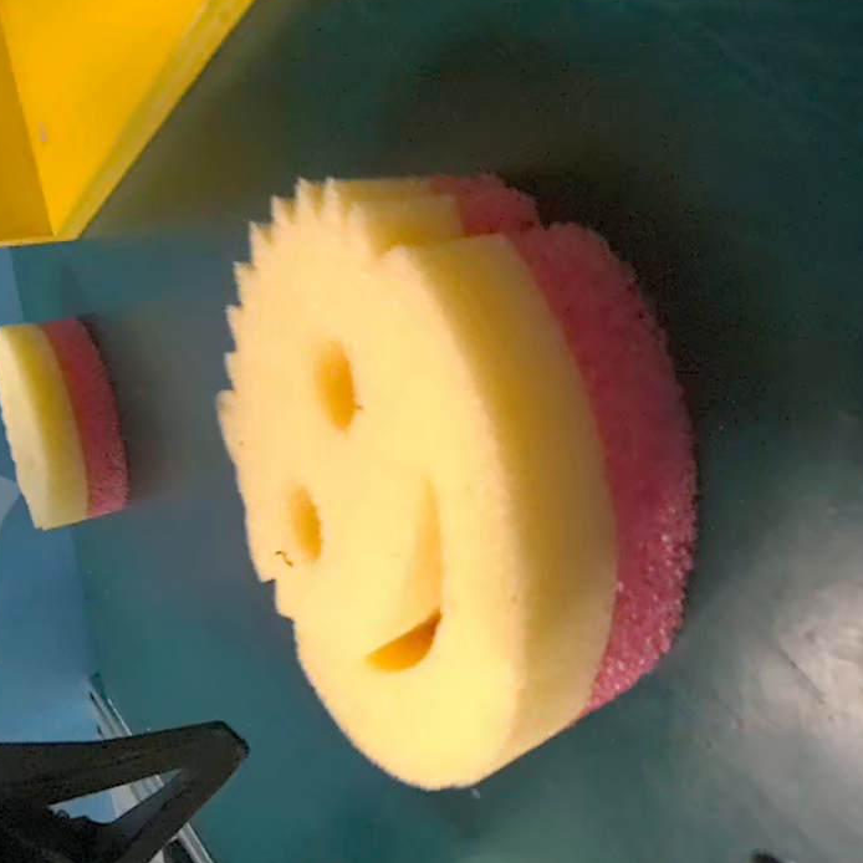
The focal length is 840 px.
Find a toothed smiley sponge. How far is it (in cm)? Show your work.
Pixel: (458, 440)
Opposite edges: (399, 181), (528, 749)
Size in pixels = √((528 − 399)² + (749 − 181)²) = 582 px
True size ≈ 8.4 cm
Distance from the camera = focal length × true size / size in pixels = 840 × 8.4 / 582 = 12.1 cm
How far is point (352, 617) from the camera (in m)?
0.15
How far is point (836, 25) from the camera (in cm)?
10.3
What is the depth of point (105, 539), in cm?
52.2
